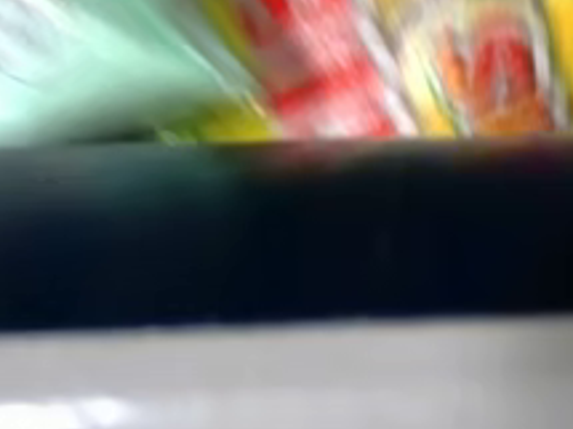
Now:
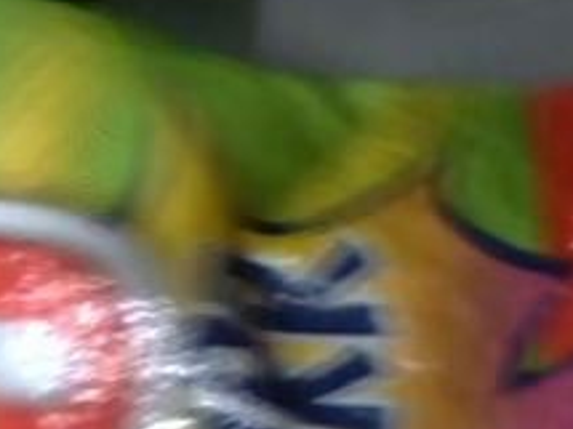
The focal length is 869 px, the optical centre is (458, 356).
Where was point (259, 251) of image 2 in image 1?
out of view
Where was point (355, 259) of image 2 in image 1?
out of view
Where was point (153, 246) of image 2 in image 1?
out of view
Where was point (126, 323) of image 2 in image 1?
out of view
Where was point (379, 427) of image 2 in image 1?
out of view
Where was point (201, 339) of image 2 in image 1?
out of view
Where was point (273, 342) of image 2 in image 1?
out of view
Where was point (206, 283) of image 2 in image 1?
out of view
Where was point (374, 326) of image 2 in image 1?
out of view
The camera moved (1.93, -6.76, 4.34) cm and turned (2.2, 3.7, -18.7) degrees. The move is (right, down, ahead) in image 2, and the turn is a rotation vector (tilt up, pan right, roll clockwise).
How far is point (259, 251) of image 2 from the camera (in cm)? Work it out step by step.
In image 1: out of view, so can't triangulate
Estimated depth ≈ 6.5 cm
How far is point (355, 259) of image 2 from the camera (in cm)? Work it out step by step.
In image 1: out of view, so can't triangulate
Estimated depth ≈ 6.5 cm
